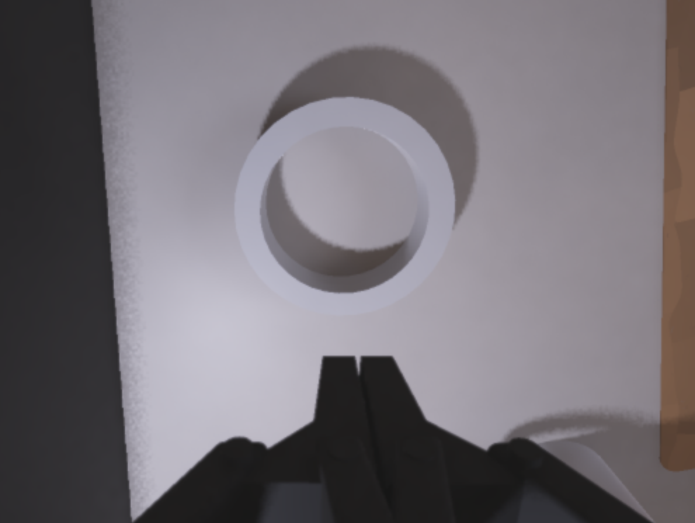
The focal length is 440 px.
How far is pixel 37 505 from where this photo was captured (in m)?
0.17

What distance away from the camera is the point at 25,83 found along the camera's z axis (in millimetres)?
147

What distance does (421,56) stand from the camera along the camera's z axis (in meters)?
0.20

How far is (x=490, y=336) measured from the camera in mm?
251

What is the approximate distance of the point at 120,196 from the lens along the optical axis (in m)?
0.21

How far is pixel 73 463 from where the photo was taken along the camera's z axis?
19.7 centimetres

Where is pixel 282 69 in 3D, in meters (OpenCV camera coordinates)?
(-0.030, -0.087, 0.202)

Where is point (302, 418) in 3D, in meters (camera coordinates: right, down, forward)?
(-0.027, 0.093, 0.260)

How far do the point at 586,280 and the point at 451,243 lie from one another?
0.07 m

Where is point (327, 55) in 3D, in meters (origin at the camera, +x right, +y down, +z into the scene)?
(-0.009, -0.093, 0.201)

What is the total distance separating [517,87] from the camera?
0.21 m

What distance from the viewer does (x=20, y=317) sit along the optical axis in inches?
5.95

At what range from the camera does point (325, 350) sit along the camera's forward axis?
0.25 meters
